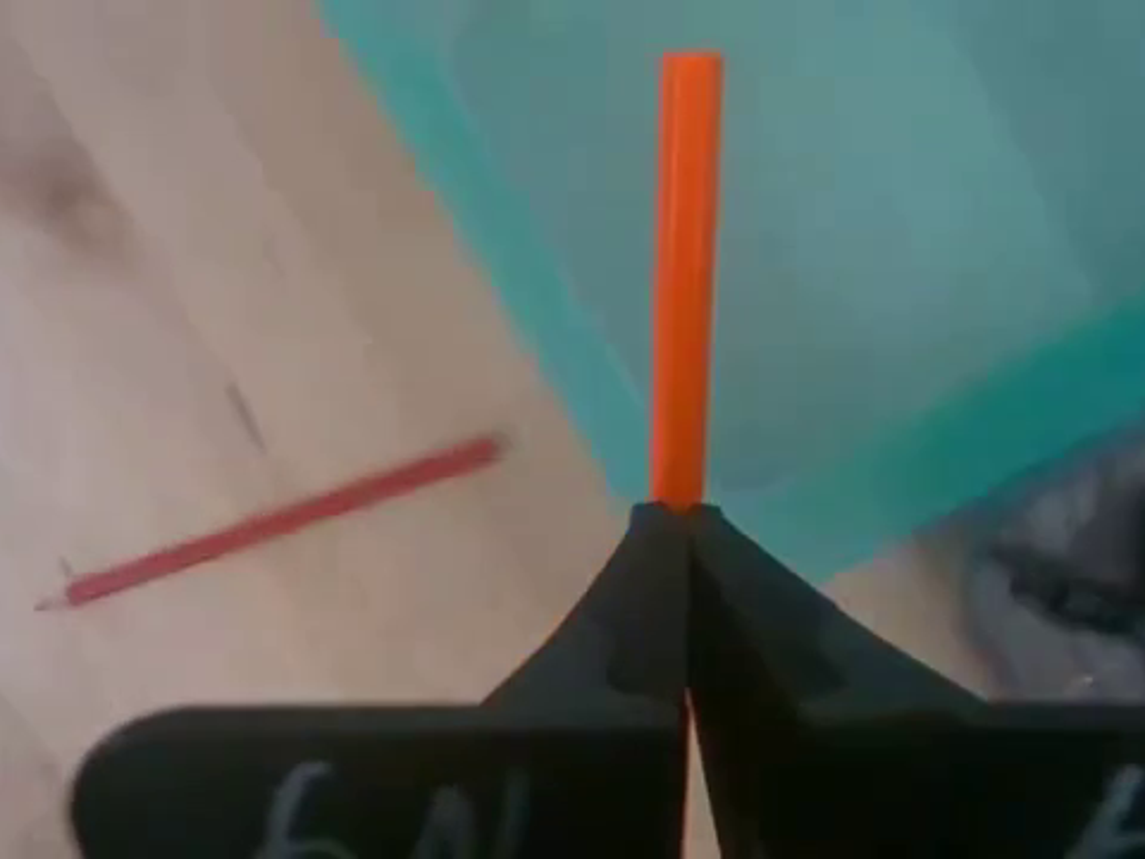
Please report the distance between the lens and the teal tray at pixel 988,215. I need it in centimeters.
Around 21.4 cm.
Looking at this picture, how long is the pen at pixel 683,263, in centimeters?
Around 5.7 cm.
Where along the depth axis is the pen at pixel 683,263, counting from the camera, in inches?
Around 3.8 in.
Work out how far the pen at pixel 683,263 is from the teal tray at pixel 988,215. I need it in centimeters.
Around 15.6 cm.
